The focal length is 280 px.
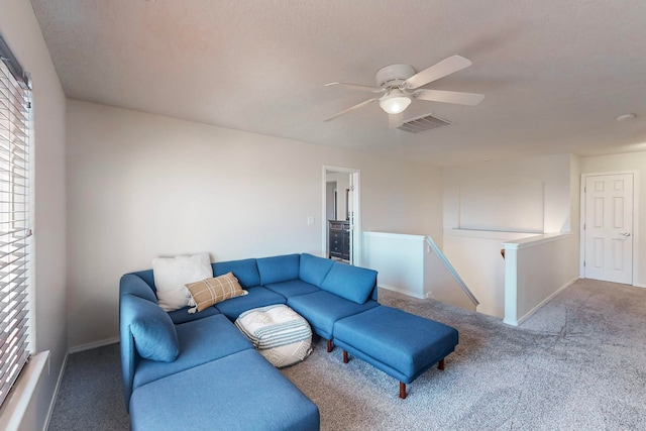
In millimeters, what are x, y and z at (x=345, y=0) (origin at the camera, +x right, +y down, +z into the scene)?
(116, -1097, 1413)

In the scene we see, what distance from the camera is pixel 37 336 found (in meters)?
1.64

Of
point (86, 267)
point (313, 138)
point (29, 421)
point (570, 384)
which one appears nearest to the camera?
point (29, 421)

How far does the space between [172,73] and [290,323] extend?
7.52 ft

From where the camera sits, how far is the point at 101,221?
278 cm

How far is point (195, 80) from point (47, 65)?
924mm

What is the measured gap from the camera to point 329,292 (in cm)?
323

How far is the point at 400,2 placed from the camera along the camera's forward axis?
1427mm

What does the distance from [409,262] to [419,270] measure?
0.66 feet

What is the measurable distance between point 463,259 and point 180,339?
597 cm

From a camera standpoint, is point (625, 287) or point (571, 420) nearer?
point (571, 420)

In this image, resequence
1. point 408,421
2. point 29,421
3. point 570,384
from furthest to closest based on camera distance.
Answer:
point 570,384 → point 408,421 → point 29,421

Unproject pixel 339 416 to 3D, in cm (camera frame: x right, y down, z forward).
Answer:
(11, 134, 184)

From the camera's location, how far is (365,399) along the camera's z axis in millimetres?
2014

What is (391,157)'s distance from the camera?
5473 millimetres

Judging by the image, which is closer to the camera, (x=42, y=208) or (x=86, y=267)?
(x=42, y=208)

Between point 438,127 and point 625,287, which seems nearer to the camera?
point 438,127

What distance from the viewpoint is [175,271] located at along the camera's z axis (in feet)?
9.52

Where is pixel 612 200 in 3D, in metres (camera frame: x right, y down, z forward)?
(5.29, -0.28, 5.07)

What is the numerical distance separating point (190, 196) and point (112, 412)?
2107mm

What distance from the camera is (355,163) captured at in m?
4.95

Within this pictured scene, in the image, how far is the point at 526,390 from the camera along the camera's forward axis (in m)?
2.10

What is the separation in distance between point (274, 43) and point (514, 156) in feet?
17.7
